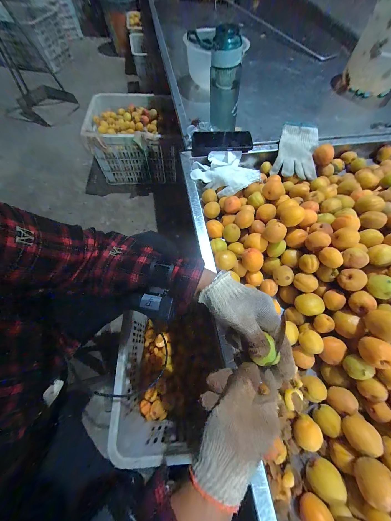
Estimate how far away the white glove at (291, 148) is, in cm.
54.1
